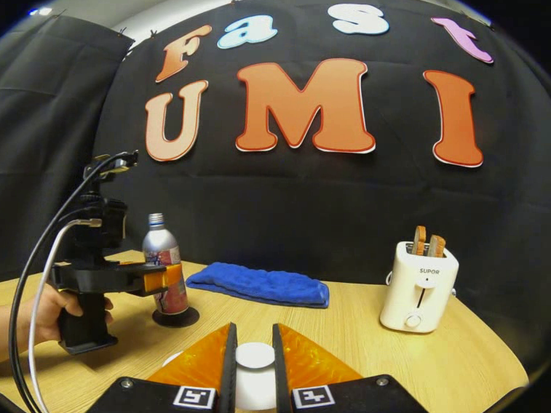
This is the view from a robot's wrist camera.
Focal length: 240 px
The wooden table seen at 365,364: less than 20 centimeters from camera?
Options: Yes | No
No
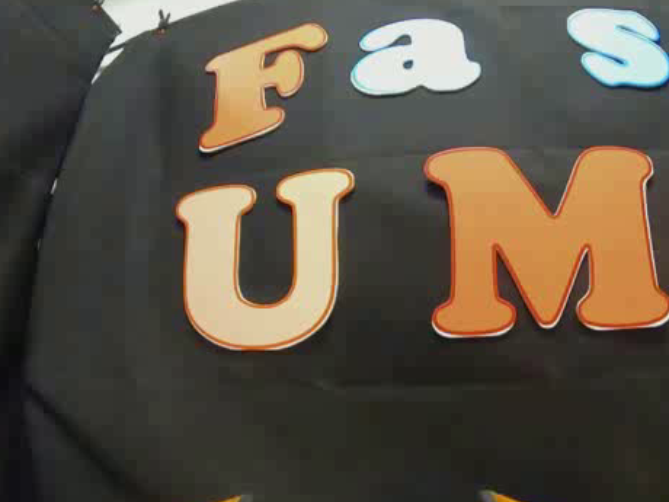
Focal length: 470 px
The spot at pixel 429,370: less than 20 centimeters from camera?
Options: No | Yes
No
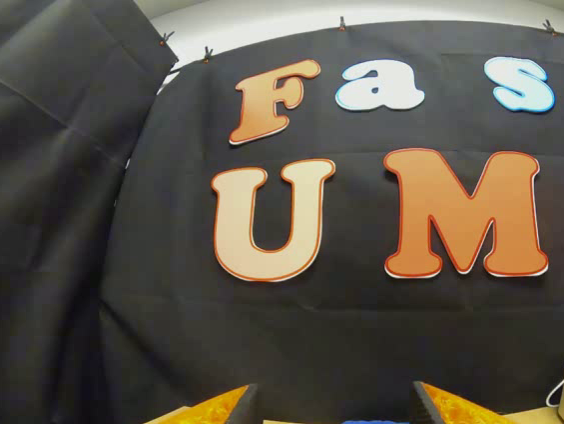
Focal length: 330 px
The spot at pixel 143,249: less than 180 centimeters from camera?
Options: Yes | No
Yes
